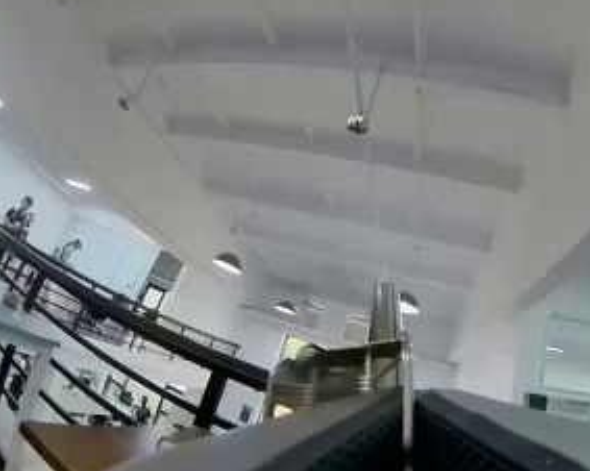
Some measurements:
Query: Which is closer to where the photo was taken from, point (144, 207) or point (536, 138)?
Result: Checking point (144, 207) against point (536, 138), the one with less depth is point (536, 138).
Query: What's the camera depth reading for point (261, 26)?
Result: The estimated depth of point (261, 26) from the camera is 2.88 m.
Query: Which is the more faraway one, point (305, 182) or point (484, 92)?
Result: Between point (305, 182) and point (484, 92), the more distant from the lens is point (305, 182).
